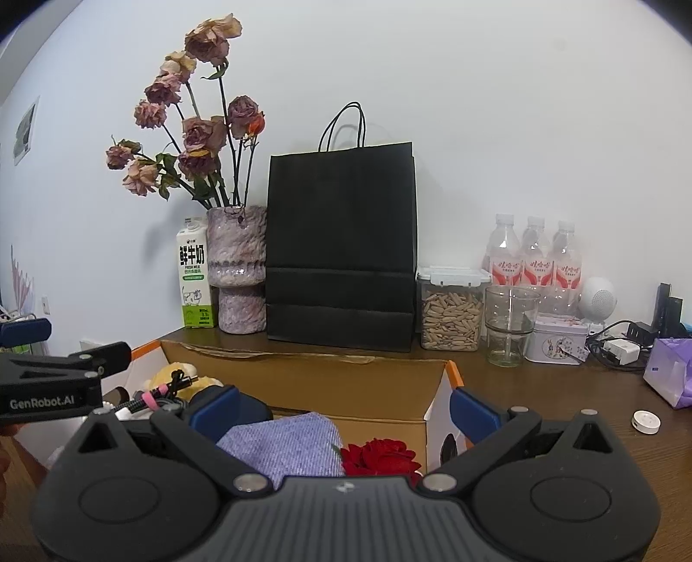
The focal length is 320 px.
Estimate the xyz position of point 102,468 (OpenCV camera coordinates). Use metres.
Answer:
(-0.052, 0.033, 0.048)

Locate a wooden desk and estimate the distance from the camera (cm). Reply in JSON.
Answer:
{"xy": [541, 389], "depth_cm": 35.6}

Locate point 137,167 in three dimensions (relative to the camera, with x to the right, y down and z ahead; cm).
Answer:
(-38.2, -26.5, 45.1)

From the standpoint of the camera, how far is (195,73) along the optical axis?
595 millimetres

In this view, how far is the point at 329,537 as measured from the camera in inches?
1.65

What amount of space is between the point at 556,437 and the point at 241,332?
58.7cm

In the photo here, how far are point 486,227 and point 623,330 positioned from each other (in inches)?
14.37

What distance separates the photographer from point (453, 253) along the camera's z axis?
0.567m

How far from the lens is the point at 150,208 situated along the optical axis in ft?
2.396

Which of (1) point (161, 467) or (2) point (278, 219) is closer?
(1) point (161, 467)

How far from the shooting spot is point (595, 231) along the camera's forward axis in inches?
18.63

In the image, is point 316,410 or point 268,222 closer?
point 316,410

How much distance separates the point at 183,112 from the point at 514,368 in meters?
0.922

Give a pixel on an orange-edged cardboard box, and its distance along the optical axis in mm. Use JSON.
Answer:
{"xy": [437, 402], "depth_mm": 286}

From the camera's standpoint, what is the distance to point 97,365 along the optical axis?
14.4cm

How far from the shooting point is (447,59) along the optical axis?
464mm

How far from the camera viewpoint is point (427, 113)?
1.674 ft

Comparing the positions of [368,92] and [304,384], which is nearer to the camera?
[304,384]

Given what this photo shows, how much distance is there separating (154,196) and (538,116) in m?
0.927
